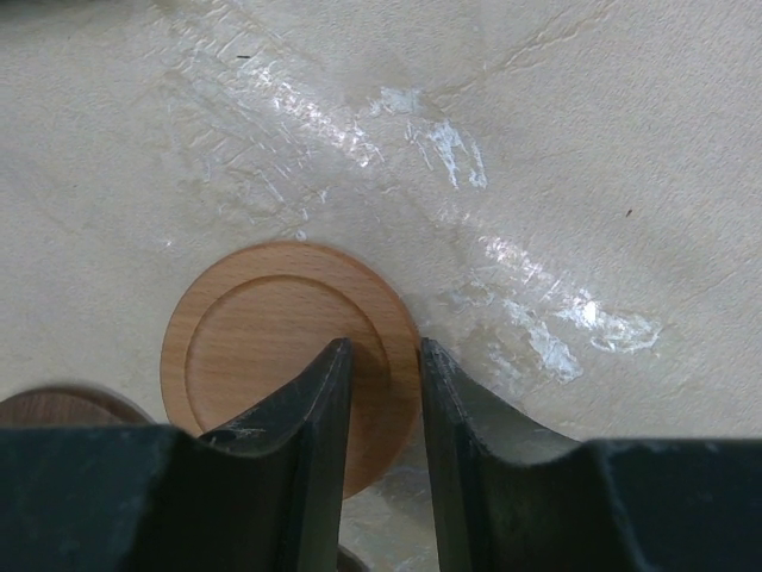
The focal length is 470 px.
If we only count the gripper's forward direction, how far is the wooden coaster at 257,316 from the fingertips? The wooden coaster at 257,316 lies ahead of the gripper tips, along the gripper axis, by 1.1 cm.
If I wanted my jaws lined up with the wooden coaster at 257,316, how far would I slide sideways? The arm's lateral step to align the jaws with the wooden coaster at 257,316 is 4.2 cm to the left.
